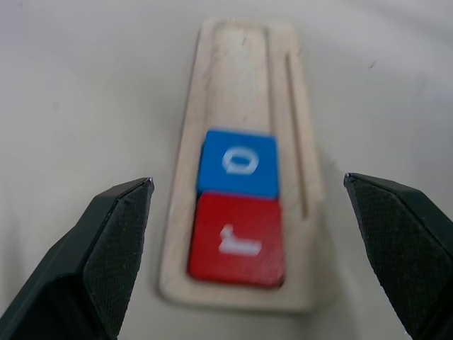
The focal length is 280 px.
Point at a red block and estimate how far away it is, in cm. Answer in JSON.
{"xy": [236, 240], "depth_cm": 9.8}
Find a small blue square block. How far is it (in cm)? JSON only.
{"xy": [239, 163], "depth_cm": 11.5}
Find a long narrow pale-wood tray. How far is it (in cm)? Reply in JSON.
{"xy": [248, 86], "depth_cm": 15.1}
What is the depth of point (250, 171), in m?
0.113
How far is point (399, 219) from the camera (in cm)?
7.1
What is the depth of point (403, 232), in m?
0.070
